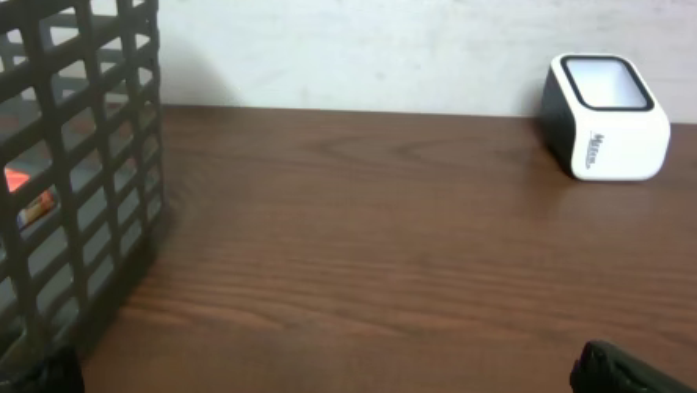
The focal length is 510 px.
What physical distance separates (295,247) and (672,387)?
328mm

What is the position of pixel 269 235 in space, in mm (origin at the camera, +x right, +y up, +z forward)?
(-63, -30, 401)

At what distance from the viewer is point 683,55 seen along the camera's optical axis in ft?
1.905

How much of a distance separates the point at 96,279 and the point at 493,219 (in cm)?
30.4

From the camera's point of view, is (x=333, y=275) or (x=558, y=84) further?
(x=558, y=84)

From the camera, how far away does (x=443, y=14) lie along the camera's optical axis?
56.3cm

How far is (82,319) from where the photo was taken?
27.9 centimetres

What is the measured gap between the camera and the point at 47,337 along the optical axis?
0.797ft

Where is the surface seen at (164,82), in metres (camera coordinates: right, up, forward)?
(-0.226, 0.139, 0.611)

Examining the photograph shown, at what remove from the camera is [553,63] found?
520 mm

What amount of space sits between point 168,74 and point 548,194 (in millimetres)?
445

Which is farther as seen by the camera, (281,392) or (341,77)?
(341,77)

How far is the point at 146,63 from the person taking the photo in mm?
288

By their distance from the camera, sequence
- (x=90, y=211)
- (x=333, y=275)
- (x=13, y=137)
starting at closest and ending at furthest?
(x=13, y=137), (x=90, y=211), (x=333, y=275)

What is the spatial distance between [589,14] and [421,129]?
21.8cm

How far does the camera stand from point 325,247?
392mm

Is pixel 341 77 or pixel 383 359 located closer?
pixel 383 359

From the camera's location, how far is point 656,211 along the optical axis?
1.479 feet

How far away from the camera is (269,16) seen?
0.568 m

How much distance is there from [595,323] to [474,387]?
0.340 ft

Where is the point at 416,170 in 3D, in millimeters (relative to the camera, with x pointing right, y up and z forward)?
(65, 25, 498)

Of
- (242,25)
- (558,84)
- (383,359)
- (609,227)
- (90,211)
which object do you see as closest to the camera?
(90,211)

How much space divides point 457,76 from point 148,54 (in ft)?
1.308
